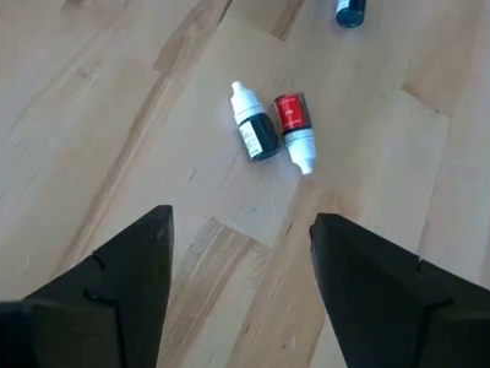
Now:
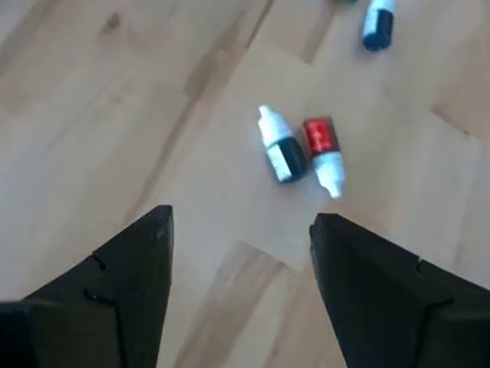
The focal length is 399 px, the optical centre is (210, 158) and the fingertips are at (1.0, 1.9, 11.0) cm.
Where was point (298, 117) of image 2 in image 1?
[270, 93]
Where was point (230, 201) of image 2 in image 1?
[202, 179]
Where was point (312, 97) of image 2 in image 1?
[285, 73]
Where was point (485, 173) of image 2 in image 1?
[453, 151]
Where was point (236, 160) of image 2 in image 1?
[207, 137]
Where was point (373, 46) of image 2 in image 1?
[345, 22]
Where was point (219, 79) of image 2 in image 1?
[191, 54]
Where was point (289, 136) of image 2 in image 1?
[261, 113]
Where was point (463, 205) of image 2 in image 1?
[431, 182]
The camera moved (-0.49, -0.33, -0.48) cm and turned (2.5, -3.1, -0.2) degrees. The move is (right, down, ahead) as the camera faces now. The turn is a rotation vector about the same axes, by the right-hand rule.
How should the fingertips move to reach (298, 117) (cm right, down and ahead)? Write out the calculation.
Match in image 1: (270, 93)
Lens distortion: small
Without the rotation = (270, 93) rotated by (-2.5, 3.1, 0.2) degrees = (292, 110)
Shift in y = 110 - 117 = -7 px, too small to triangulate
Depth by eye ≈ 27.8 cm
Right of the camera = (x - centre x) * depth / focal length = (298 - 210) * 27.8 / 399 = 6.1 cm
Down from the camera = (y - centre y) * depth / focal length = (117 - 158) * 27.8 / 399 = -2.9 cm
From the fingertips = (right, down, depth) - fingertips = (6.1, -2.9, 27.8) - (1.0, 1.9, 11.0) = (5.1, -4.8, 16.8) cm
Between the fingers? no
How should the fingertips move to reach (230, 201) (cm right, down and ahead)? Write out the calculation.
Match in image 1: (202, 179)
Lens distortion: small
Without the rotation = (202, 179) rotated by (-2.5, 3.1, 0.2) degrees = (224, 197)
Shift in x = 224 - 230 = -6 px, too small to triangulate
Depth by eye ≈ 24.9 cm
Right of the camera = (x - centre x) * depth / focal length = (230 - 210) * 24.9 / 399 = 1.2 cm
Down from the camera = (y - centre y) * depth / focal length = (201 - 158) * 24.9 / 399 = 2.7 cm
From the fingertips = (right, down, depth) - fingertips = (1.2, 2.7, 24.9) - (1.0, 1.9, 11.0) = (0.2, 0.8, 13.9) cm
Between the fingers? no
